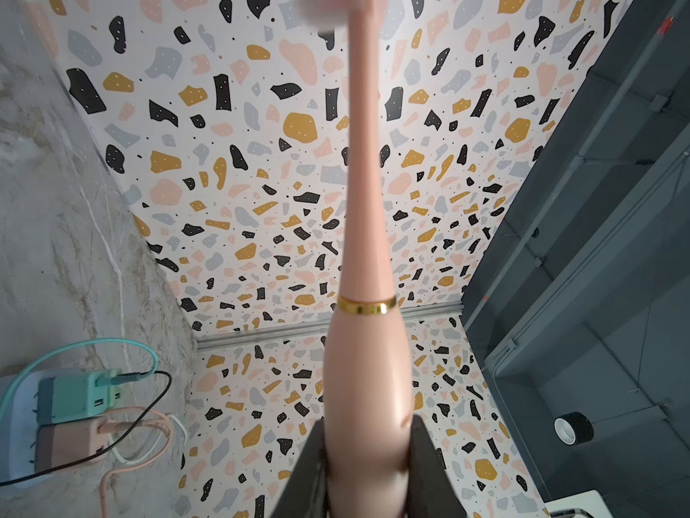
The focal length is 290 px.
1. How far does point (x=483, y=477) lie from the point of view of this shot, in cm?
About 81 cm.
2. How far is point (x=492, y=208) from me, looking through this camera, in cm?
Roughly 85 cm.
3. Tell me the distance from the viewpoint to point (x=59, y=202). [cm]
That's 39 cm.
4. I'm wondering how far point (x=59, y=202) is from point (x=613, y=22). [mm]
My estimate is 970 mm.
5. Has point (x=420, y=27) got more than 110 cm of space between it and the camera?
no
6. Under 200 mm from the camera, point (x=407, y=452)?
yes
